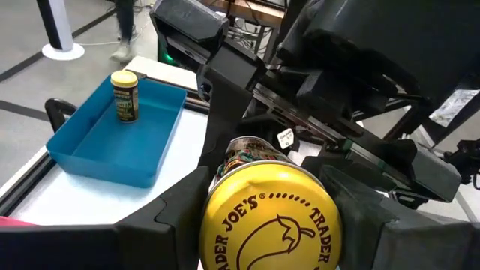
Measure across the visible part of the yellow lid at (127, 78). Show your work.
Actual size ~ 4.8 cm
Endpoints: (111, 78), (136, 78)
Size in pixels = 136 - 111 = 25 px
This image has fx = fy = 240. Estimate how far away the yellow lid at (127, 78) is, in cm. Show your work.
Distance = focal length * actual size / size in pixels = 240 * 4.8 / 25 = 46.1 cm
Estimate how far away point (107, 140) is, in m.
0.511
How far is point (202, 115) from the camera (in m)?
0.639
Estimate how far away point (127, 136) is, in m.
0.532
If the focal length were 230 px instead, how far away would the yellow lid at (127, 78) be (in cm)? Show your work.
Distance = focal length * actual size / size in pixels = 230 * 4.8 / 25 = 44.2 cm
